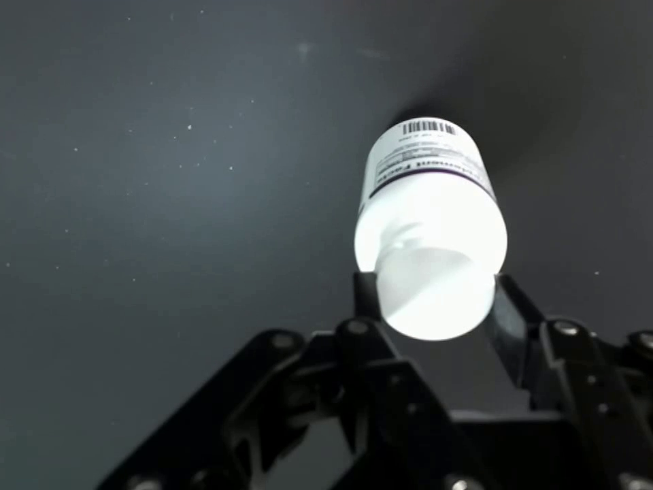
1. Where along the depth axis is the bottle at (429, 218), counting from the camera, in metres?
0.161 metres.
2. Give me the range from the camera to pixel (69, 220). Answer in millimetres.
312 millimetres.
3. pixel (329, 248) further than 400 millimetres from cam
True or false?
False.
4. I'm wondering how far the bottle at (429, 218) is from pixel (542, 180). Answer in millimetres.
127 millimetres.
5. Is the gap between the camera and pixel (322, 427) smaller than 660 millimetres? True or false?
True.
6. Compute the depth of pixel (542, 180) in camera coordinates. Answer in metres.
0.257 metres.
